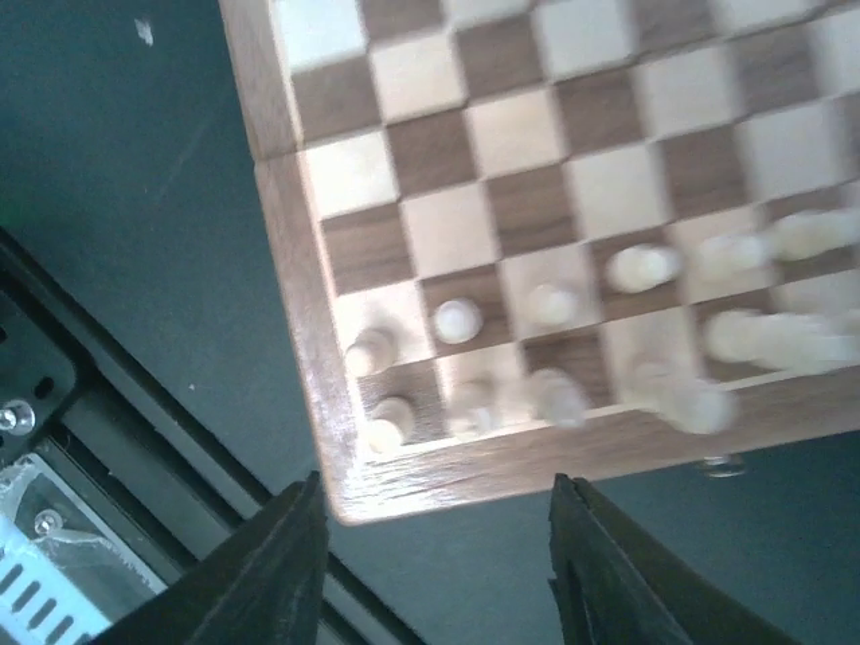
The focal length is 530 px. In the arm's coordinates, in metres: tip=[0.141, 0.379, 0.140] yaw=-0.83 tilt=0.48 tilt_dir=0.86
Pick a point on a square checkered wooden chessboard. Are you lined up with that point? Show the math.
Square checkered wooden chessboard: at (497, 144)
Going straight down, the gripper lands at: (455, 420)
Offset right in the picture ≈ 0.016 m
Offset up in the picture ≈ 0.101 m
Picture right, in the arm's axes = (cos(yaw), sin(yaw)) = (cos(-0.83), sin(-0.83)) = (0.675, -0.738)
Picture up, in the arm's axes = (-sin(yaw), cos(yaw)) = (0.738, 0.675)
Move = offset right * picture right + offset up * picture up = 0.016 * (0.675, -0.738) + 0.101 * (0.738, 0.675) = (0.085, 0.056) m
Goal = tip + move = (0.141, 0.379) + (0.085, 0.056) = (0.226, 0.435) m
Distance to move = sqrt(0.085^2 + 0.056^2) = 0.102 m
Lined up (within 0.02 m)? 0.102 >= 0.02, so no
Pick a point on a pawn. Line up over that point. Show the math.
Pawn: at (640, 268)
Going straight down, the gripper lands at: (455, 420)
Offset right in the picture ≈ 0.059 m
Offset up in the picture ≈ 0.053 m
Picture right, in the arm's axes = (cos(yaw), sin(yaw)) = (cos(-0.83), sin(-0.83)) = (0.675, -0.738)
Picture up, in the arm's axes = (-sin(yaw), cos(yaw)) = (0.738, 0.675)
Move = offset right * picture right + offset up * picture up = 0.059 * (0.675, -0.738) + 0.053 * (0.738, 0.675) = (0.079, -0.008) m
Goal = tip + move = (0.141, 0.379) + (0.079, -0.008) = (0.220, 0.371) m
Distance to move = sqrt(0.079^2 + (-0.008)^2) = 0.079 m
Already lined up (within 0.02 m)? 0.079 >= 0.02, so no
